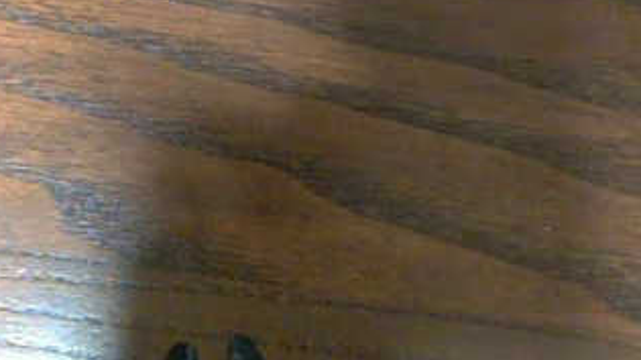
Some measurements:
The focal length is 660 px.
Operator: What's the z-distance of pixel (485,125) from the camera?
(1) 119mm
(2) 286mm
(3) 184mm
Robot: 1
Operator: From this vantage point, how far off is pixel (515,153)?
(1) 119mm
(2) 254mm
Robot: 1
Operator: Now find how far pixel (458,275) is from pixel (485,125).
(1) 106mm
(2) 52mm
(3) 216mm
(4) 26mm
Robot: 4
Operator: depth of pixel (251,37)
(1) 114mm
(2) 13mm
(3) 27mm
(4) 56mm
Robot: 1
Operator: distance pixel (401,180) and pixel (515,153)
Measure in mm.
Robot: 20mm.
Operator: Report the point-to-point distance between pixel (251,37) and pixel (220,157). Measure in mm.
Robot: 22mm.
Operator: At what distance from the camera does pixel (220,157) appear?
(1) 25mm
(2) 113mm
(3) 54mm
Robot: 2
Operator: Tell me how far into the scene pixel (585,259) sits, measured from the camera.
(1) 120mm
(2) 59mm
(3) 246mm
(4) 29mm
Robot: 1
